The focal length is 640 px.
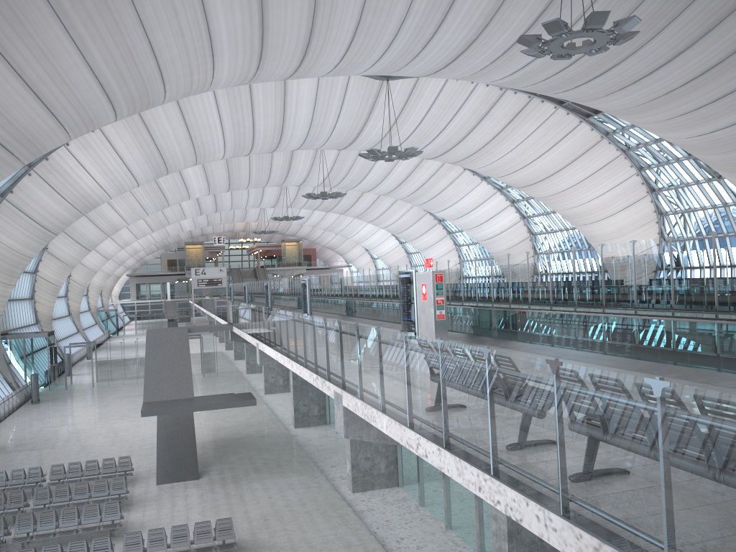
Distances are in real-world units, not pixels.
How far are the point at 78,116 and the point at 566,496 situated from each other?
24842 millimetres

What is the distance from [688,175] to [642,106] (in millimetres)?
12888

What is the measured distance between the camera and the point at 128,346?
45972mm

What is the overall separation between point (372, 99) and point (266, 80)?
13034 millimetres

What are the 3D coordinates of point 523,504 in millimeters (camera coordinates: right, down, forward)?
(1172, 1719, 4802)

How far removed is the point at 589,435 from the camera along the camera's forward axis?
3.97m

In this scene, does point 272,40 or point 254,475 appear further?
point 272,40

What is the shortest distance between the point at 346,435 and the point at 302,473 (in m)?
13.3

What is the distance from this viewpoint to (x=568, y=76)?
105ft

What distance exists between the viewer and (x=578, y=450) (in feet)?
13.4

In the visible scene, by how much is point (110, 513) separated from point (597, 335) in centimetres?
1382

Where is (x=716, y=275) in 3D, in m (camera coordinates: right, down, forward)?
(5.81, -0.01, 10.62)

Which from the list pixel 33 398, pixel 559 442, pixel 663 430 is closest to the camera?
pixel 663 430

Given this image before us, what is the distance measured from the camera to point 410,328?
1672 cm

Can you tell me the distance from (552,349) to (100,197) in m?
36.6

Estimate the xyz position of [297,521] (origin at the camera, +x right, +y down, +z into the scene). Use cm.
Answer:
(-196, 687, 1784)

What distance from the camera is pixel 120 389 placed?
43416mm

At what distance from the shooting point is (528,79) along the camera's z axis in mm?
33068

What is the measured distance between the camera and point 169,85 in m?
25.8

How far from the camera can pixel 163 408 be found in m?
20.2

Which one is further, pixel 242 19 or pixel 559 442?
pixel 242 19

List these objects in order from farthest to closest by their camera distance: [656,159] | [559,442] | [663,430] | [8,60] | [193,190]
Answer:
[193,190] → [656,159] → [8,60] → [559,442] → [663,430]

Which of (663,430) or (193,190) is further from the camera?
(193,190)
